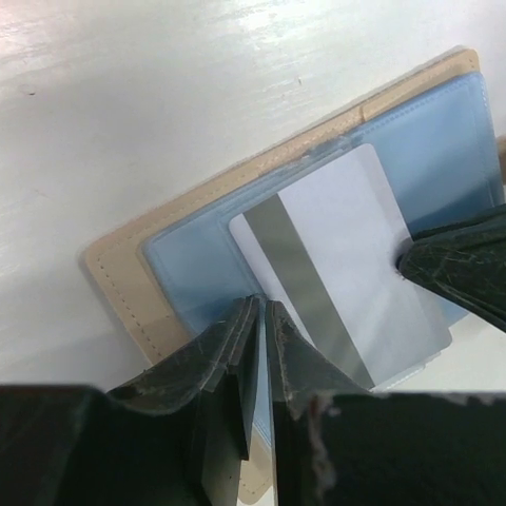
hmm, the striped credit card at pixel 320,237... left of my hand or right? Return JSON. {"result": "right"}
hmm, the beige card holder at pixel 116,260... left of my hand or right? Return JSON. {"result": "left"}
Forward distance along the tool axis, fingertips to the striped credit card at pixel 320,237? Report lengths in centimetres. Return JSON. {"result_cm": 2.1}
